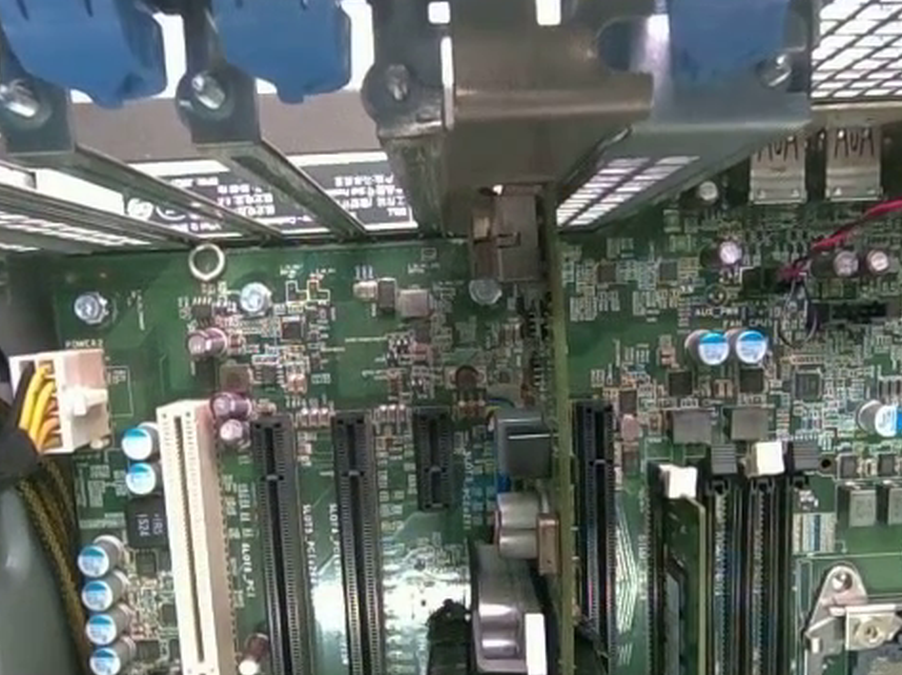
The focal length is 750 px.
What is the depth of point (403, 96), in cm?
8.1
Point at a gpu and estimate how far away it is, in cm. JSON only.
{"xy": [519, 674], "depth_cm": 11.6}
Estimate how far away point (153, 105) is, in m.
0.080
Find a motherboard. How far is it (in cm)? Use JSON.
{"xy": [378, 323], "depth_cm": 19.1}
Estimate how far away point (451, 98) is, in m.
0.080
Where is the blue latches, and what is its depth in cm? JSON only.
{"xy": [264, 20], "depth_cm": 6.7}
